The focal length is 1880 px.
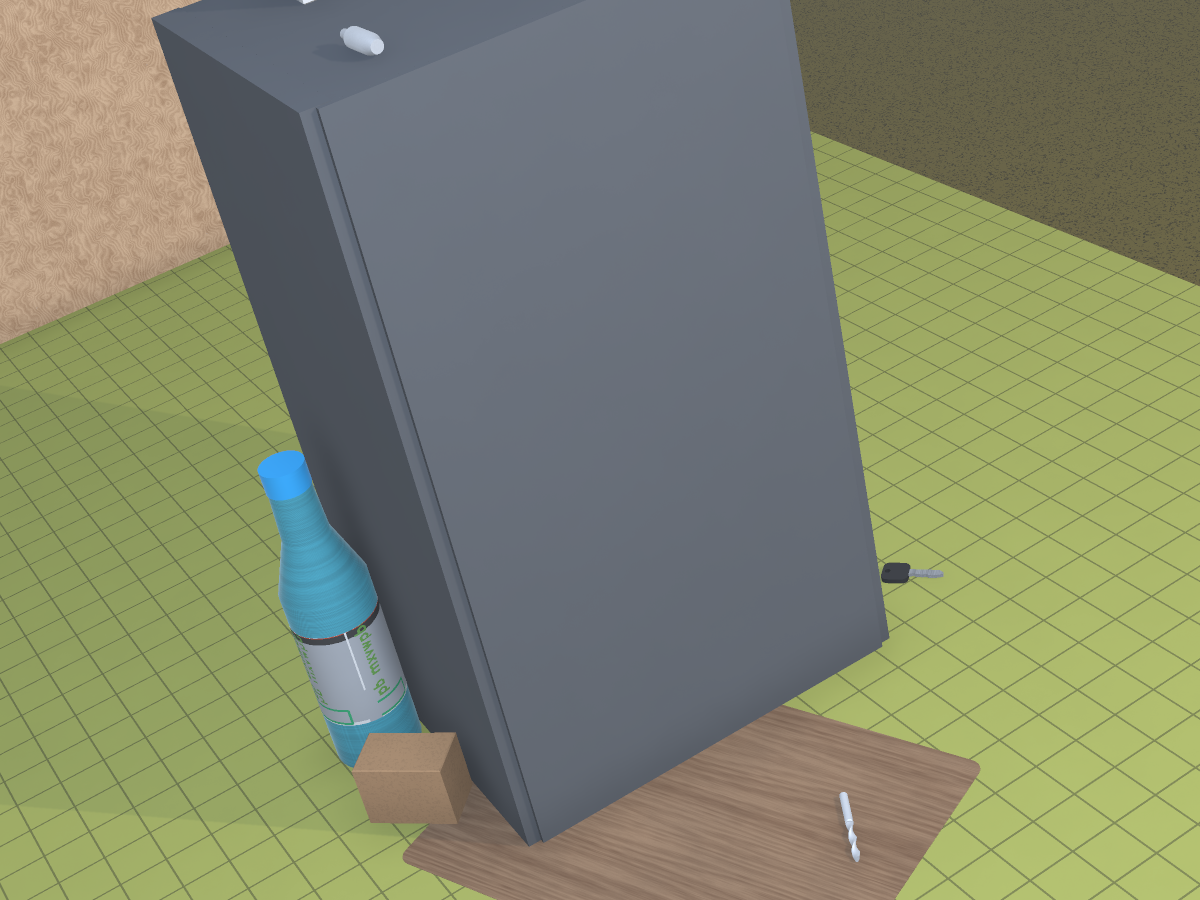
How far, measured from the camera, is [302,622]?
1.202 meters

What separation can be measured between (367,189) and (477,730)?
376 mm

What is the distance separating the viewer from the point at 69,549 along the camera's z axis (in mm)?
1580

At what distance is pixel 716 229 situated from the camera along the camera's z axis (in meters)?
1.058

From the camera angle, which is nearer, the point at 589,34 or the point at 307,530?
the point at 589,34

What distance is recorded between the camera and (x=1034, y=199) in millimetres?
3037

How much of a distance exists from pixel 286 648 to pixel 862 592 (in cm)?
44.2

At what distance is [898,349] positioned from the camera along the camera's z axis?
1.575m

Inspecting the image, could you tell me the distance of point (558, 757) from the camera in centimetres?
115.2

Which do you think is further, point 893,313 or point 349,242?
point 893,313

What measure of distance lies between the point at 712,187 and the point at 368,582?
0.356m

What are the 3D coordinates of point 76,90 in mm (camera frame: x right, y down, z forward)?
(-526, -361, 1886)

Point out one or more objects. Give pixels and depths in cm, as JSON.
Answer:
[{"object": "box", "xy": [412, 778], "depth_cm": 118.8}]

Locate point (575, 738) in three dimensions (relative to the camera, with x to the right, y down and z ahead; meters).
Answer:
(-0.015, 0.177, 1.153)

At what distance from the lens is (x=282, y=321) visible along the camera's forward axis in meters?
1.131

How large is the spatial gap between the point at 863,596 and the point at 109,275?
105.2 cm

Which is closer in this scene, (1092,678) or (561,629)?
(561,629)

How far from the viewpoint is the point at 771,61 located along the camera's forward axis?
1.032m
